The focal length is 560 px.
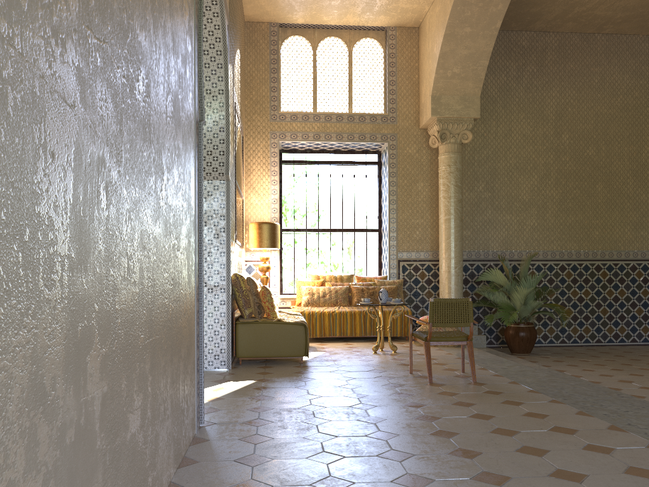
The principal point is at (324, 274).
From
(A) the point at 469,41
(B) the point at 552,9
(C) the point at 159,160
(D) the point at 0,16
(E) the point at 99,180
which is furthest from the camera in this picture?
(B) the point at 552,9

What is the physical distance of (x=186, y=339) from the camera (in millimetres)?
4924

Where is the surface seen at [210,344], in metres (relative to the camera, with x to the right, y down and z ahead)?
(-1.87, 1.14, 9.16)

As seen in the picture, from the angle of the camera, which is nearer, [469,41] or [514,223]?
[469,41]

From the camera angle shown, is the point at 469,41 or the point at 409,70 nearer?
the point at 469,41

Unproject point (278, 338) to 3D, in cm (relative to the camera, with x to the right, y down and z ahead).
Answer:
(-79, 109, 963)

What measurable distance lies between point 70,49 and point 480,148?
1375 cm

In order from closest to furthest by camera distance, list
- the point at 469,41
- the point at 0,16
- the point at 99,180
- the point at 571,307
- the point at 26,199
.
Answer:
the point at 0,16, the point at 26,199, the point at 99,180, the point at 469,41, the point at 571,307

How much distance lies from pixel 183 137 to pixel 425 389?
4.61 metres

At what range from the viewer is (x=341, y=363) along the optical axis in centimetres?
986

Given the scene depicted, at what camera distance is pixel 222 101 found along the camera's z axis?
9122 millimetres

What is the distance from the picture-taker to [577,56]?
14.9 m

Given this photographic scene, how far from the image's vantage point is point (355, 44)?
14750 millimetres

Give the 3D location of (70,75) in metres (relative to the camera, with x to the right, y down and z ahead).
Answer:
(-0.98, -0.77, 2.17)

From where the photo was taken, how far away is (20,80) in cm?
174

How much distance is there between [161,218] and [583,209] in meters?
13.7

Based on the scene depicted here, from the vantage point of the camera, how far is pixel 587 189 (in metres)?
15.0

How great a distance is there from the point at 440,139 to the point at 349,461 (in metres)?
10.5

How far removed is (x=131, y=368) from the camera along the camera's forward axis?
120 inches

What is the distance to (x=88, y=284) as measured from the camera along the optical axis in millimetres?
2363

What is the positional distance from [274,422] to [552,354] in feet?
32.1

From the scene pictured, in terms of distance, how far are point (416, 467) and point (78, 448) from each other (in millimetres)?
2944

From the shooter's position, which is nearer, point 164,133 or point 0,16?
point 0,16
